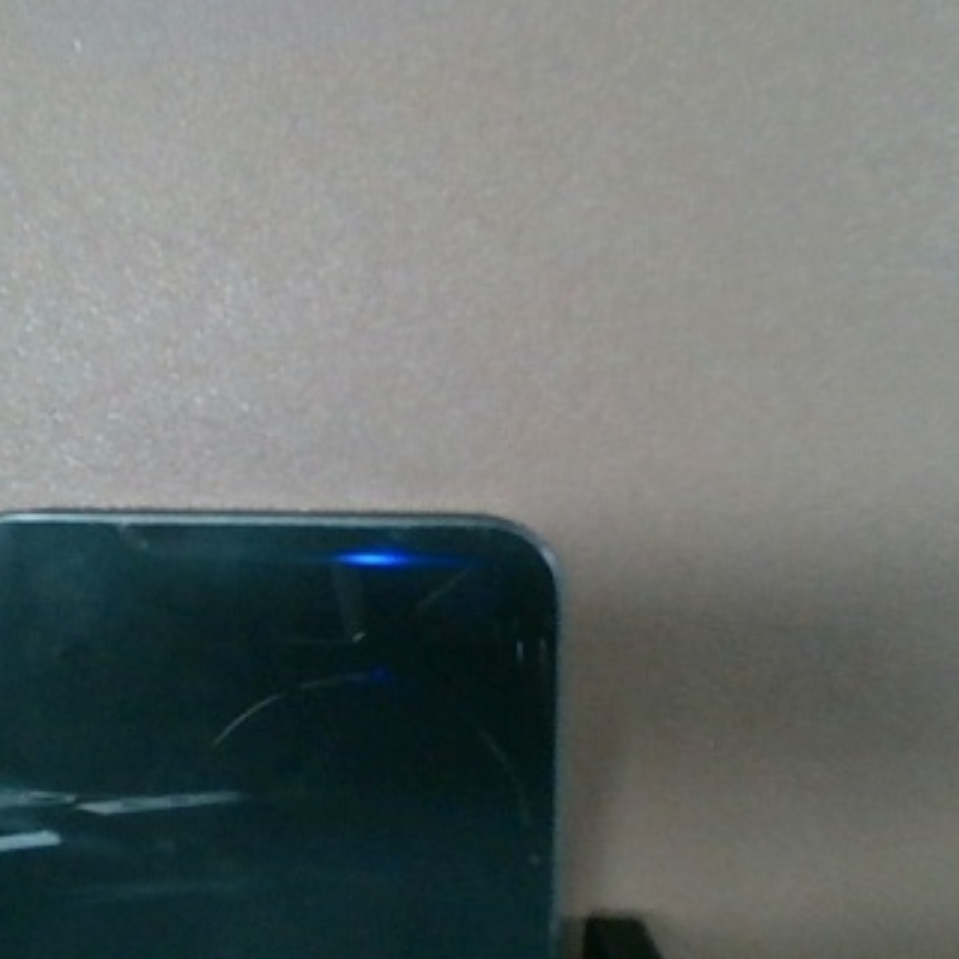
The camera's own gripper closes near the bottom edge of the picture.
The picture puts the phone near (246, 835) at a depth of 13 cm.
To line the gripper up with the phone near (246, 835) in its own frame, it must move 3 cm up.
